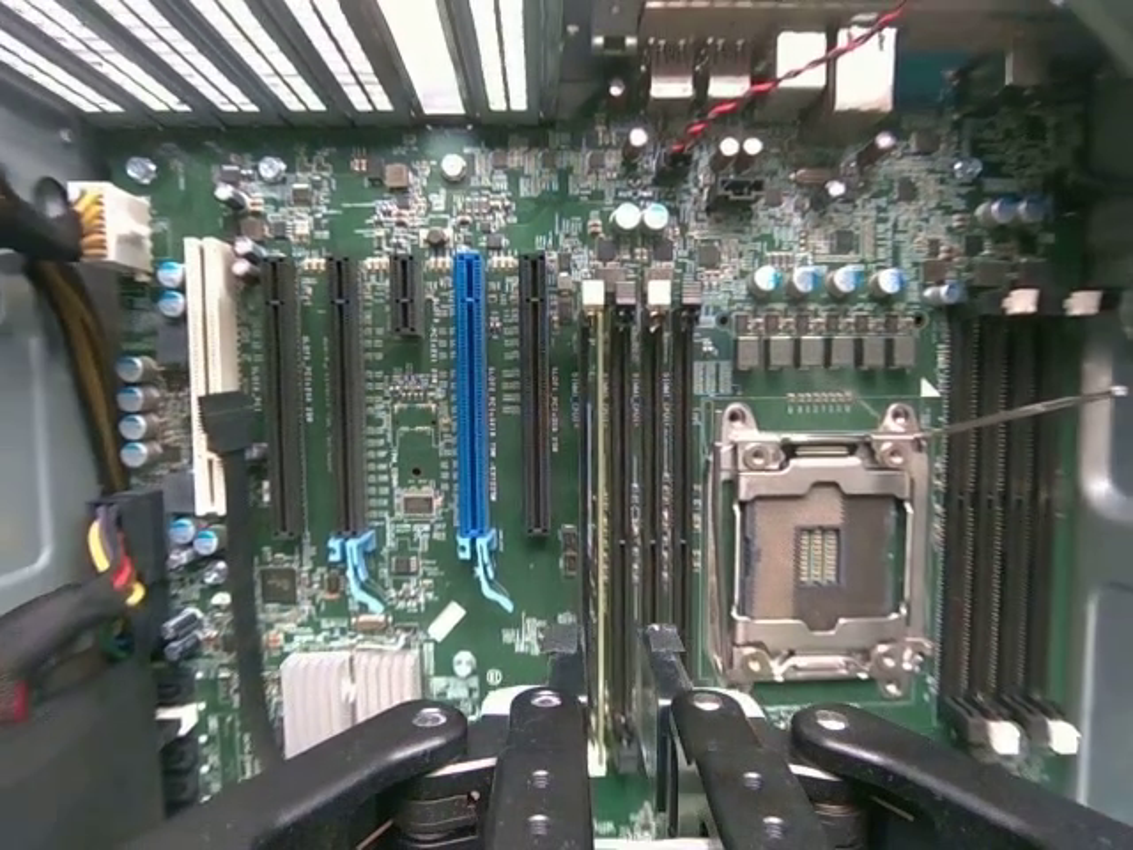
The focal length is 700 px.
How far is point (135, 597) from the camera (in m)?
0.189
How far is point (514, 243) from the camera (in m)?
0.231
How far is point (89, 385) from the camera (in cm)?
21.7
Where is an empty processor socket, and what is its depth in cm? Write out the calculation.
Position in the image: (815, 549)
Edges: (818, 434), (818, 679)
Span in pixels = 679 - 434 = 245 px
Physical span: about 8.4 cm
Distance = focal length * physical span / span in pixels = 700 * 8.4 / 245 = 24.0 cm
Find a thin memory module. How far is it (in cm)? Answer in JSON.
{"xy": [601, 532], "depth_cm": 23.4}
